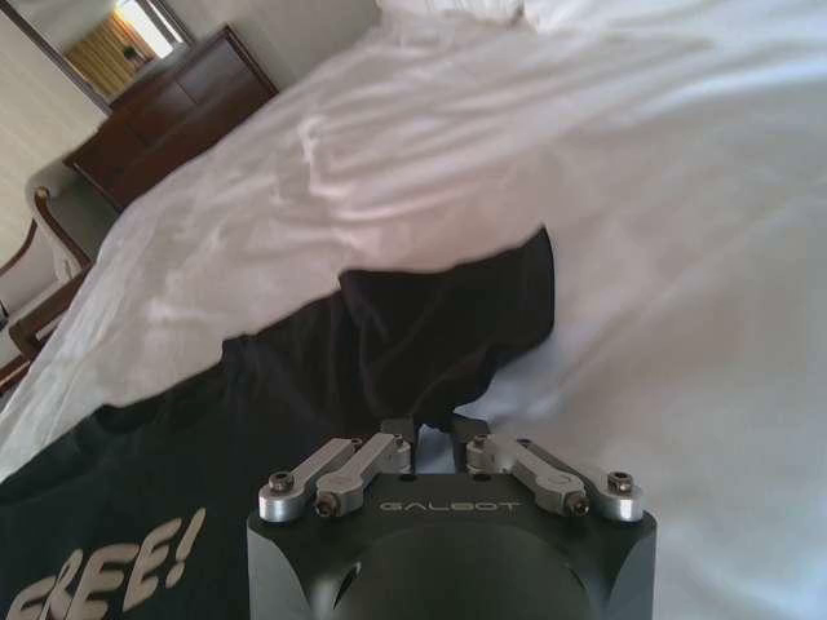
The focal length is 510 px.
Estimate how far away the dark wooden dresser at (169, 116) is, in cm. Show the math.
Real size ≈ 113.1 cm
Opposite edges: (88, 178), (250, 57)
Size in the image = √((250 − 88)² + (178 − 57)²) = 202 px
Distance from the camera = focal length × real size ÷ size in the image = 510 × 113.1 ÷ 202 = 285.5 cm
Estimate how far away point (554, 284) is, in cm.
29.1
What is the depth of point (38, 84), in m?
2.910
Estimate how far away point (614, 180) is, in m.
0.320
